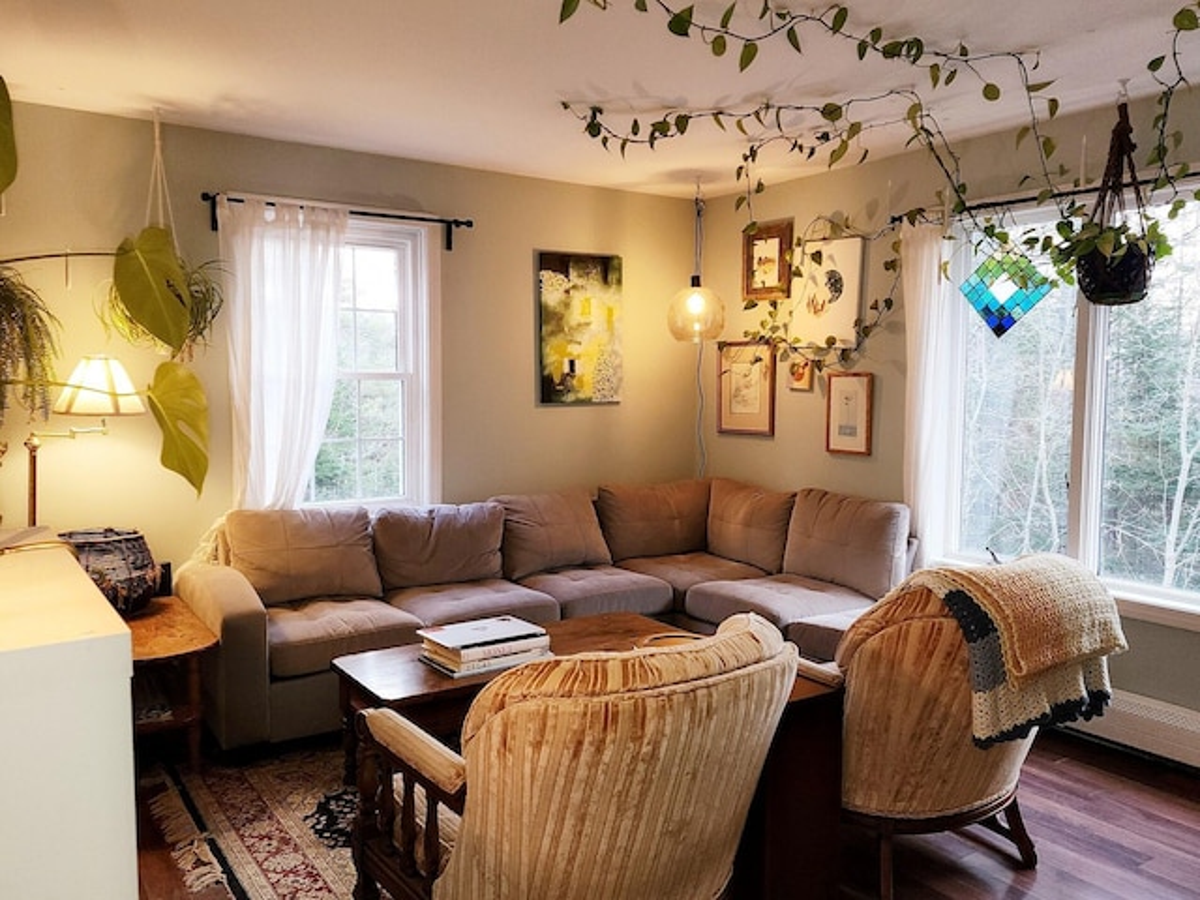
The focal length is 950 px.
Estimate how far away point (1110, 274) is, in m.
3.094
